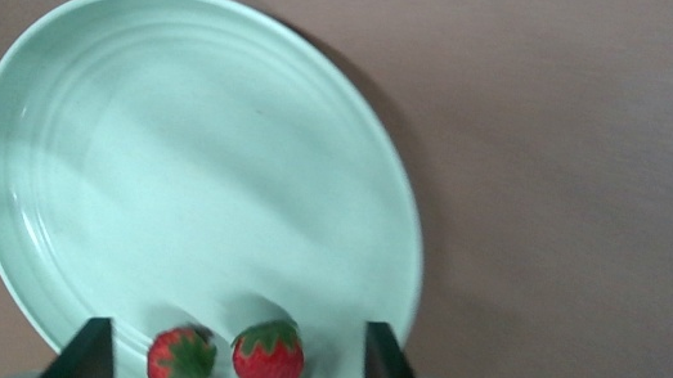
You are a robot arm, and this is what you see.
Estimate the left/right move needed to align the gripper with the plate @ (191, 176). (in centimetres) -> 2.4 centimetres to the left or so.
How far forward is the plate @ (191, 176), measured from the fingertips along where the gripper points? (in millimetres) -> Still 59 millimetres.
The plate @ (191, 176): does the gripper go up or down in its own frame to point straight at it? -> Go up.
